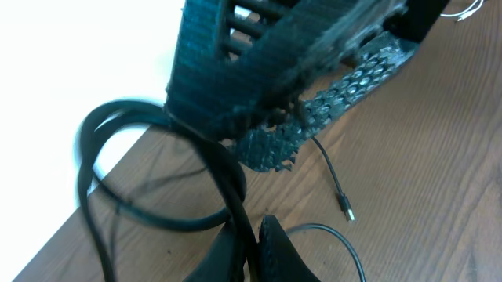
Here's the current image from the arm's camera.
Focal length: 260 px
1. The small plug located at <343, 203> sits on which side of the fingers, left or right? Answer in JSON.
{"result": "right"}
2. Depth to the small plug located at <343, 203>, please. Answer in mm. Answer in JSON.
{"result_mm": 336}
